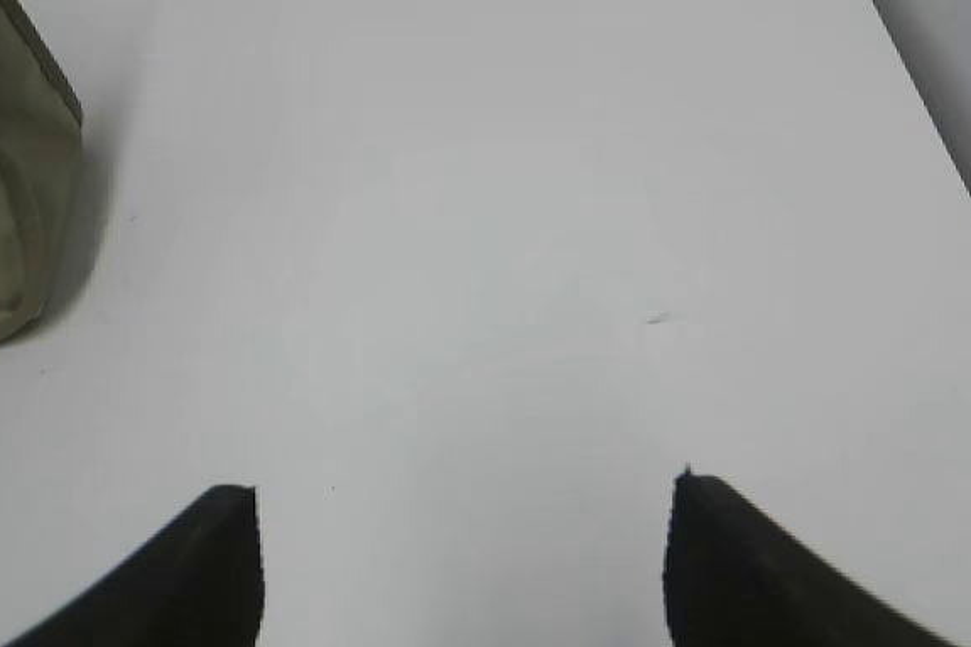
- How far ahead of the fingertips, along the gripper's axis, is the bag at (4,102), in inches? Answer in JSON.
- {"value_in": 12.8}
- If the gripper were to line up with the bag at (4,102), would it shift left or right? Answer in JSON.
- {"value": "left"}
